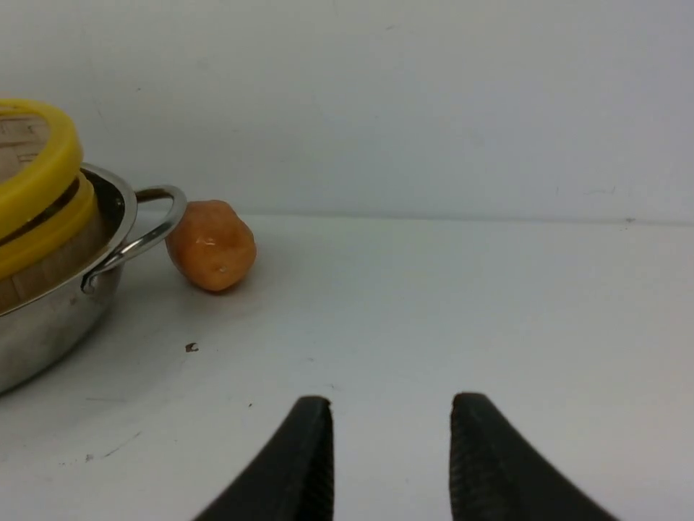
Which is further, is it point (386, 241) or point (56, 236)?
point (386, 241)

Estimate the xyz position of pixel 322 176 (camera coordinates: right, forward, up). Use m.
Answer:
(-0.022, 0.596, 0.076)

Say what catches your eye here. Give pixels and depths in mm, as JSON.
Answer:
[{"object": "pot", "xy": [4, 354], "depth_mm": 365}, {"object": "lid", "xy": [4, 191], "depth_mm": 357}]

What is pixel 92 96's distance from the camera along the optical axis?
23.27 inches

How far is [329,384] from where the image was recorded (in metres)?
0.393

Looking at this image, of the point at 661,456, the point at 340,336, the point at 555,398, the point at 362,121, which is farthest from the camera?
the point at 362,121

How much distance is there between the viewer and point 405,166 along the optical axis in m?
0.577

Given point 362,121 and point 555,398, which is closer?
point 555,398

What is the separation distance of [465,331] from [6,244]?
0.276 m

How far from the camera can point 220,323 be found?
0.457 metres

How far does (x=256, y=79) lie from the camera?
557 millimetres

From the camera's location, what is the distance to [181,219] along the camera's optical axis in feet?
1.388

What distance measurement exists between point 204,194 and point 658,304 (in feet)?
1.329

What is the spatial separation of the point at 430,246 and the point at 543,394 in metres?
0.195

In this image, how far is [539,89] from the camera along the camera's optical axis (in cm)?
52.1

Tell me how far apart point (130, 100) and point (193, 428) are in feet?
1.108

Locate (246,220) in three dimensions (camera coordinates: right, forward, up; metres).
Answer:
(-0.091, 0.604, 0.037)

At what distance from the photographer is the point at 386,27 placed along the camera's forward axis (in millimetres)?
516
